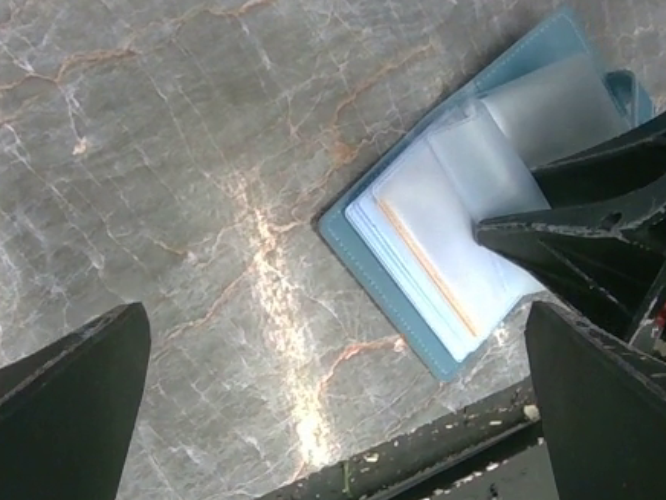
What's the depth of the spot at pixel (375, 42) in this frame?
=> 28.9 centimeters
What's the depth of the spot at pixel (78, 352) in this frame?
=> 11.1 centimeters
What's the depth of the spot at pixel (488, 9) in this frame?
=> 31.0 centimeters
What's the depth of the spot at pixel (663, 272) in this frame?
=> 22.3 centimeters
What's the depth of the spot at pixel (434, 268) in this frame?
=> 30.1 centimeters
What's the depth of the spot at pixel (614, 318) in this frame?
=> 27.0 centimeters
